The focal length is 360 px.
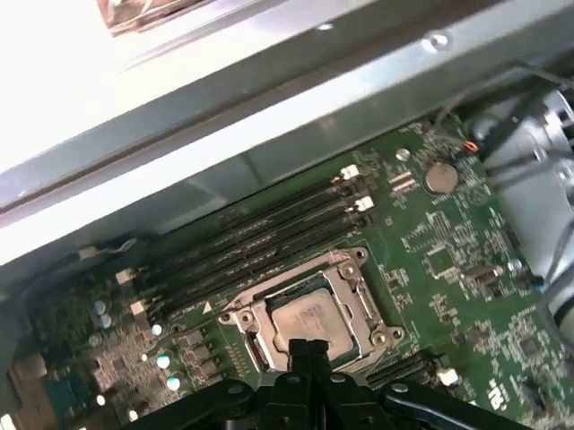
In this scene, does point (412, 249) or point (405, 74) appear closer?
point (405, 74)

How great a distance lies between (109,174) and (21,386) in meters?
0.19

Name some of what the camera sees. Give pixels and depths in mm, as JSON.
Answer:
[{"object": "cpu", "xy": [309, 320], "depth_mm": 217}]

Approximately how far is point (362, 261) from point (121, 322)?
0.16m

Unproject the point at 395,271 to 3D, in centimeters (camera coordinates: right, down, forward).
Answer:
(7.1, 3.4, 22.6)

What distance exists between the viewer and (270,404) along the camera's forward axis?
9.6 cm

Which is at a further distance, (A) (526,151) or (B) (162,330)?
(A) (526,151)

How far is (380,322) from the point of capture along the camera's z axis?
221 mm

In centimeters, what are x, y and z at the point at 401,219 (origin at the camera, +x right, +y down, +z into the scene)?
(7.4, 0.1, 22.7)

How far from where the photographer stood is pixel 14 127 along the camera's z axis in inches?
9.89

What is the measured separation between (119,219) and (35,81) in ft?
0.57

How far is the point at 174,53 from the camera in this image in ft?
0.83

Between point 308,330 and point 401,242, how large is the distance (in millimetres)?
81

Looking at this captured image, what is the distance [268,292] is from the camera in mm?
223

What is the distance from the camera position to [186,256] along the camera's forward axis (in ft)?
0.74

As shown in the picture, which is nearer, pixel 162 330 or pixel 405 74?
pixel 405 74

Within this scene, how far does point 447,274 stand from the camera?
0.23 meters

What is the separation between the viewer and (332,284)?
0.22m
